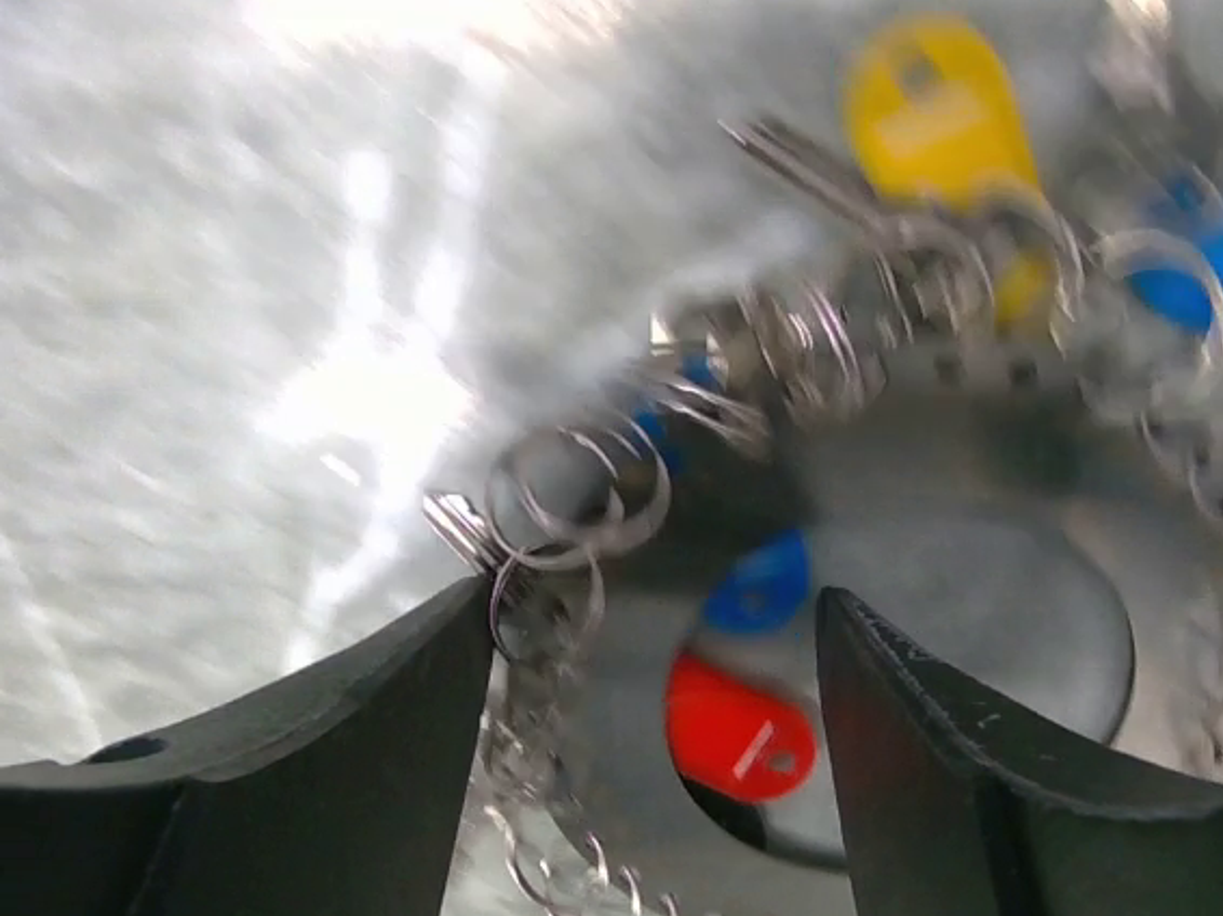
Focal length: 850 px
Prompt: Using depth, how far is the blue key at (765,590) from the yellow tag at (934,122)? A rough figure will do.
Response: 78 mm

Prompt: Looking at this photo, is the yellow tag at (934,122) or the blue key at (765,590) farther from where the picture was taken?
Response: The blue key

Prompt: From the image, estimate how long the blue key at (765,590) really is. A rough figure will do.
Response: 21 mm

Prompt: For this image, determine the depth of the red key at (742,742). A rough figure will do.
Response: 160 mm

